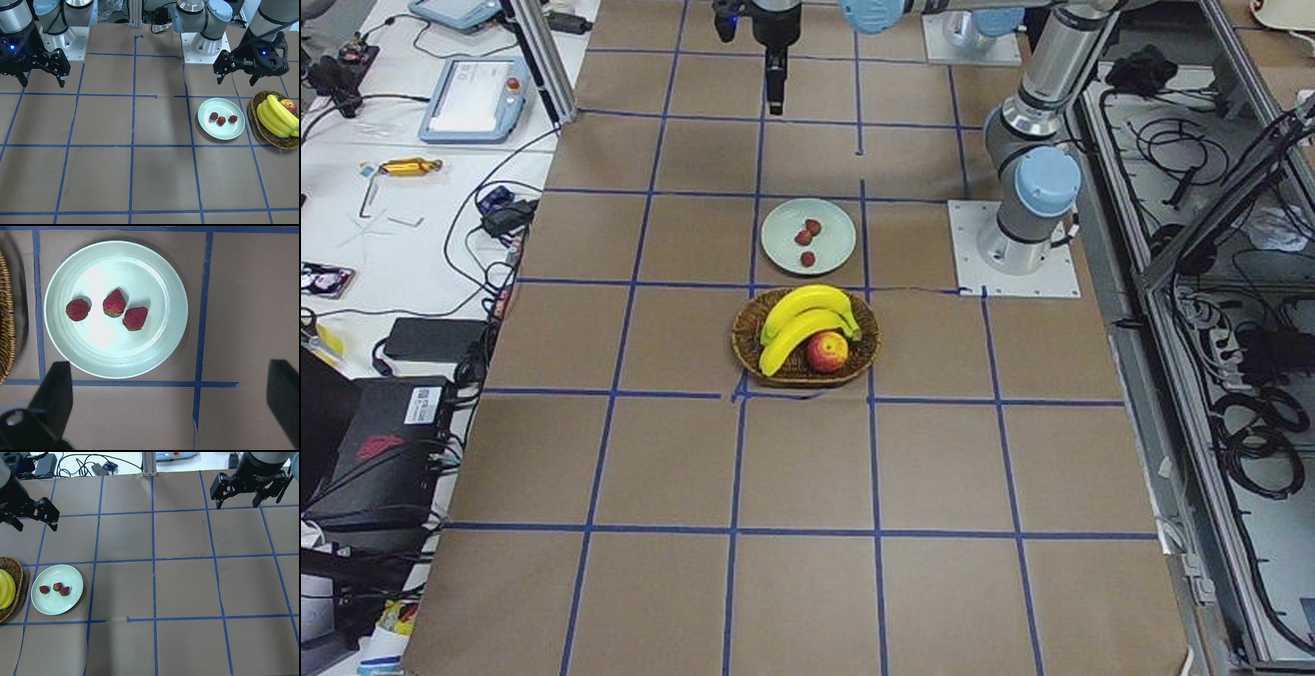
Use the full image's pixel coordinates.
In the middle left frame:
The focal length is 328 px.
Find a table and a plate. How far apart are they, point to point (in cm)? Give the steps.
Table: pixel (279, 299), depth: about 47.0 cm
Plate: pixel (154, 271), depth: about 44.6 cm
Gap in the image plane: about 18.4 cm
Depth gap = 47.0 - 44.6 = 2.4 cm
Straight-line distance = sqrt(gap in the image plane^2 + depth gap^2) = sqrt(18.4^2 + 2.4^2) = 18.6 cm
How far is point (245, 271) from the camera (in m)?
0.459
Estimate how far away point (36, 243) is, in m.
0.449
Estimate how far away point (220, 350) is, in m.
0.490
